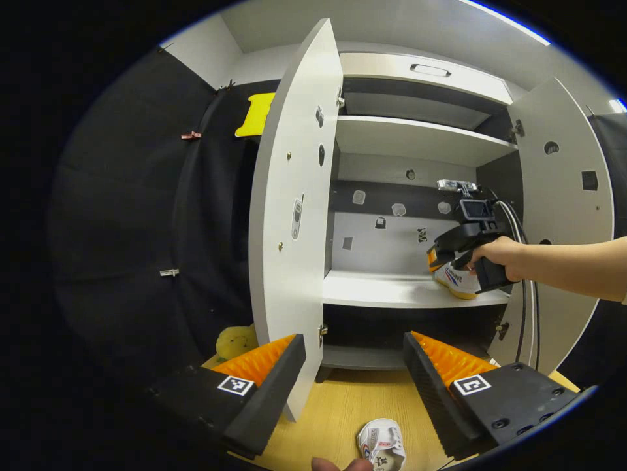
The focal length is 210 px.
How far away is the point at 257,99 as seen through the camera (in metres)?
0.873

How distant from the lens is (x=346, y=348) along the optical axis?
1.531ft

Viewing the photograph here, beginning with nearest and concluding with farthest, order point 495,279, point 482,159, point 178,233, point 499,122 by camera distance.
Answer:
point 495,279, point 499,122, point 482,159, point 178,233

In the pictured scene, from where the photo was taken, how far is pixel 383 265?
658 mm

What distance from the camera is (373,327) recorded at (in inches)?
22.61

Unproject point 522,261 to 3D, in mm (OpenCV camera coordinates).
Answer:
(266, 39, 170)

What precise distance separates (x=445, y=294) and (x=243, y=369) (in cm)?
47.5

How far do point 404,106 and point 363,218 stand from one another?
0.458m

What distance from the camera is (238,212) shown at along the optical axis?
0.899 meters

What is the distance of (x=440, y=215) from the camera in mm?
603

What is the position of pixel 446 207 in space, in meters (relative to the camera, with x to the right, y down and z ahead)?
(0.435, -0.110, 0.596)

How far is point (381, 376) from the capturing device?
0.459m

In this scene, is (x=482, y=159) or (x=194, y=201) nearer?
(x=482, y=159)

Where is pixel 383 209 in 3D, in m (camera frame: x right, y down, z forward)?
(0.220, -0.097, 0.645)

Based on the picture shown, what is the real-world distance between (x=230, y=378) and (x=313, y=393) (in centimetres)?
50.9

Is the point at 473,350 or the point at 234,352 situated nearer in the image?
the point at 473,350

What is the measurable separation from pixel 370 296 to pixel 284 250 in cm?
29.8

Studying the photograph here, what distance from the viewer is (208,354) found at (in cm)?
85.8

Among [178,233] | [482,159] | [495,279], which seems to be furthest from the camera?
[178,233]

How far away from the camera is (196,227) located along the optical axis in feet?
2.839

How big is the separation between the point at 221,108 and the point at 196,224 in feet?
2.305

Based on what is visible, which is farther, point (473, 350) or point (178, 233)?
point (178, 233)

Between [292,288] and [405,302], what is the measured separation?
0.891ft
